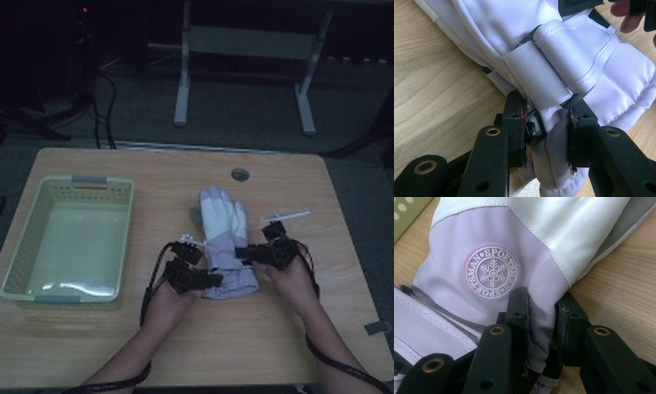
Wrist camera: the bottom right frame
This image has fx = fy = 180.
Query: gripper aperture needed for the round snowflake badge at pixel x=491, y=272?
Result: 2.6 cm
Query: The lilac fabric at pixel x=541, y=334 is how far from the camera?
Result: 9.3 cm
